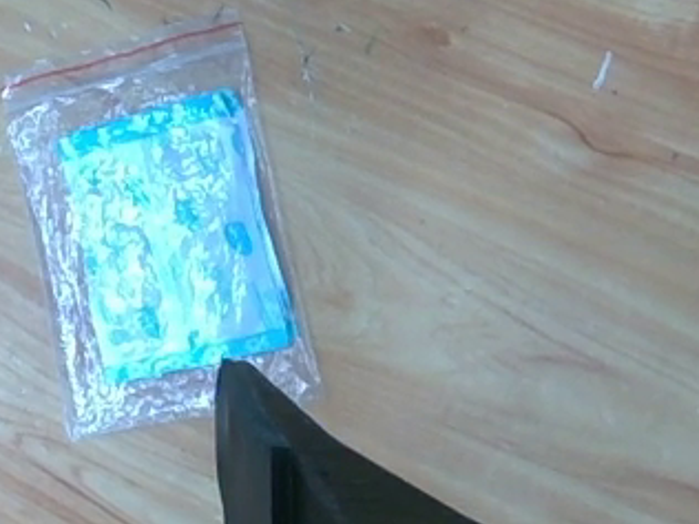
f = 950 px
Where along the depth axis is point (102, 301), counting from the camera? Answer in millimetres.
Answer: ~321 millimetres
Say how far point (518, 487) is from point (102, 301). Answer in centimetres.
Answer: ~14.7 centimetres
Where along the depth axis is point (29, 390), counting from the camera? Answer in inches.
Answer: ~12.9 inches
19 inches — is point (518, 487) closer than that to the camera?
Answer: yes
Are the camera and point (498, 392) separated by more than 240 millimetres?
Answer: yes
